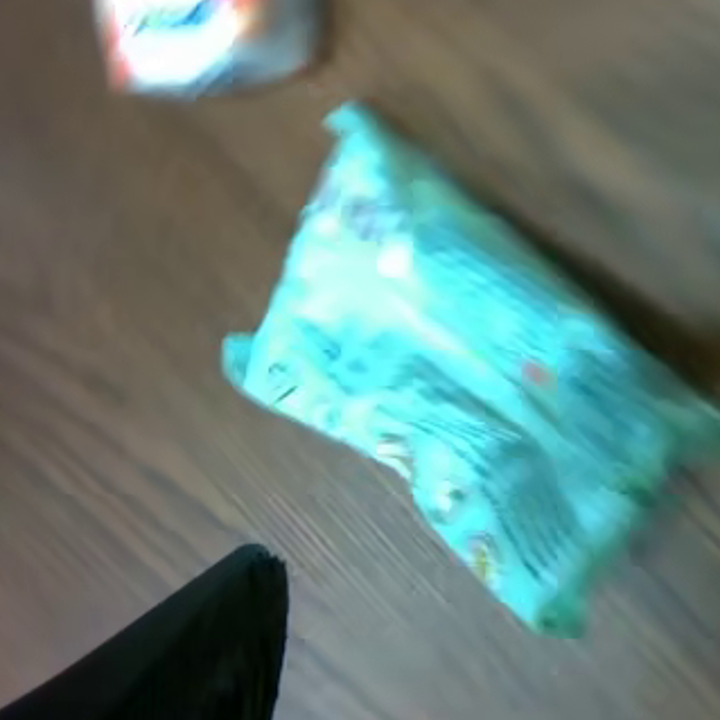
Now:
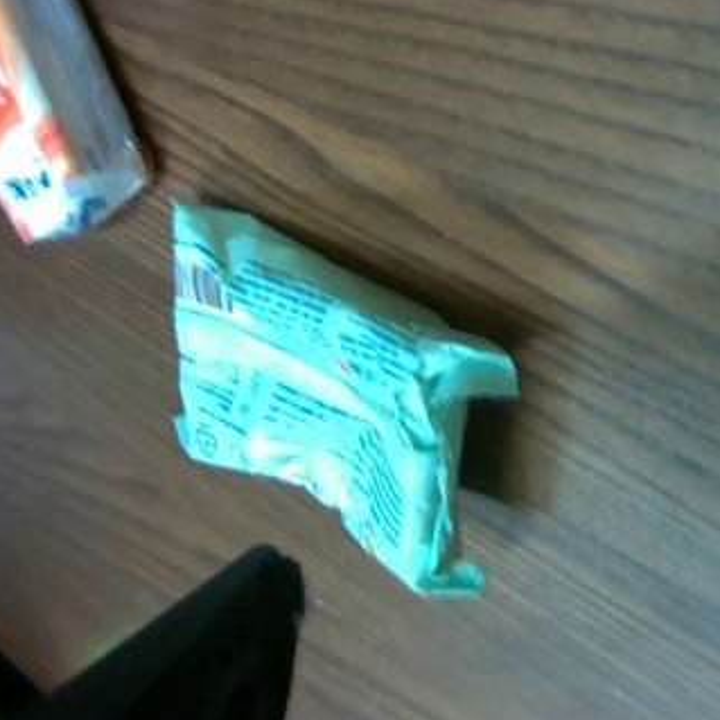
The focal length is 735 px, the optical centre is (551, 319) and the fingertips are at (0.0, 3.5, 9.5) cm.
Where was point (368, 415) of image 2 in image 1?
[539, 431]
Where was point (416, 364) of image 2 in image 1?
[674, 414]
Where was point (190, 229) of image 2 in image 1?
[373, 152]
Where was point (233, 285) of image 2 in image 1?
[415, 238]
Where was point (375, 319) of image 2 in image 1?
[616, 347]
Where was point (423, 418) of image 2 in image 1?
[647, 466]
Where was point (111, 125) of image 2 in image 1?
out of view
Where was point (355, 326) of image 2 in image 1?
[591, 343]
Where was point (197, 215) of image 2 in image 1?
[381, 138]
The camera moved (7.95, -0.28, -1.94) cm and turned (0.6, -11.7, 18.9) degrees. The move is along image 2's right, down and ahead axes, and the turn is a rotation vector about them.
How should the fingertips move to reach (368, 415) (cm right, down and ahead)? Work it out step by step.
Match in image 1: (539, 431)
Lens distortion: small
With the camera's turn undone = (539, 431) rotated by (-0.6, 11.7, -18.9) degrees = (728, 414)
Disparity in x = 728 − 368 = 360 px
Pixels from centre = 728 − 551 = 177 px
Depth = (focal length × move right − pixels from centre × move ahead) ÷ disparity = (735 × 7.95 − 177 × (-1.94)) ÷ 360 = (5843.25 − (-343.38)) ÷ 360 = 6186.63 ÷ 360 = 17.2 cm
Right of the camera = (x − centre x) × depth ÷ focal length = (368 − 551) × 17.2 ÷ 735 = -4.3 cm
Down from the camera = (y − centre y) × depth ÷ focal length = (415 − 319) × 17.2 ÷ 735 = 2.2 cm
Offset = (right, down, depth) − fingertips = (-4.3, 2.2, 17.2) − (0.0, 3.5, 9.5) = (-4.3, -1.3, 7.7) cm
Between the fingers? no
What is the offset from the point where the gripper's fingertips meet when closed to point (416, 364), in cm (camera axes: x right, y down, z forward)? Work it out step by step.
Match in image 1: (674, 414)
Lens distortion: small
With the camera's turn undone = (674, 414) rotated by (-0.6, 11.7, -18.9) degrees = (861, 354)
Disparity in x = 861 − 416 = 445 px
Pixels from centre = 861 − 551 = 310 px
Depth = (focal length × move right − pixels from centre × move ahead) ÷ disparity = (735 × 7.95 − 310 × (-1.94)) ÷ 445 = (5843.25 − (-601.4)) ÷ 445 = 6444.65 ÷ 445 = 14.5 cm
Right of the camera = (x − centre x) × depth ÷ focal length = (416 − 551) × 14.5 ÷ 735 = -2.7 cm
Down from the camera = (y − centre y) × depth ÷ focal length = (364 − 319) × 14.5 ÷ 735 = 0.9 cm
Offset = (right, down, depth) − fingertips = (-2.7, 0.9, 14.5) − (0.0, 3.5, 9.5) = (-2.7, -2.6, 5.0) cm
Between the fingers? no
